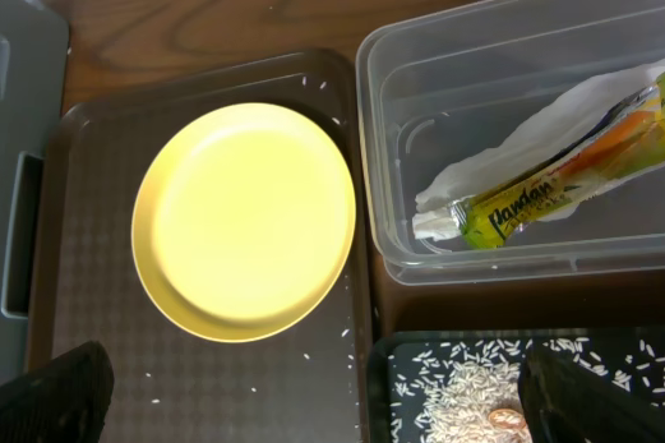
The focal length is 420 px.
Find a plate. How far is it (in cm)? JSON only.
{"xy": [244, 215], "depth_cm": 33.3}
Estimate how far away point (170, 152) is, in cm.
34.6
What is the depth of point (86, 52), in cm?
42.7
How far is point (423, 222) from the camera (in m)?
0.274
